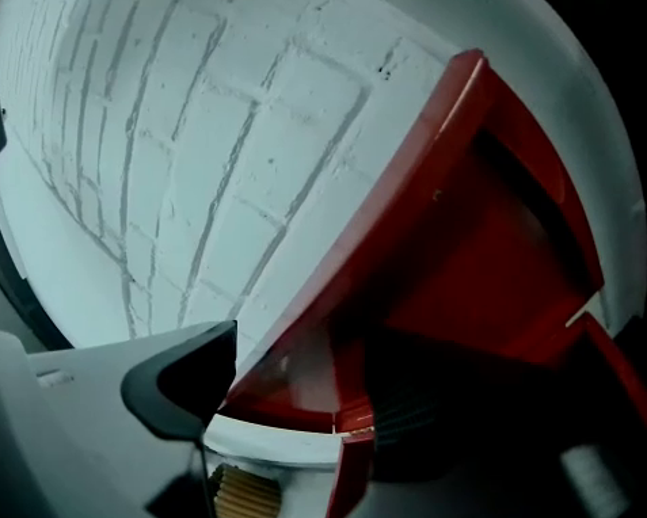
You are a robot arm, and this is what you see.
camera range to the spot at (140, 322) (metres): 0.32
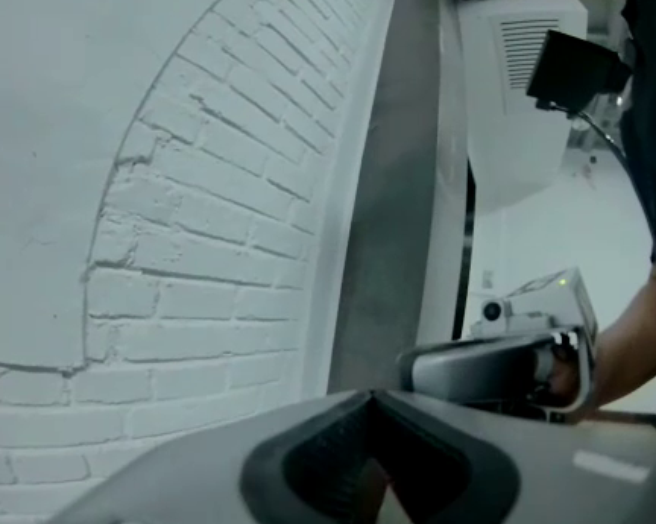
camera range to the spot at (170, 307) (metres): 0.29
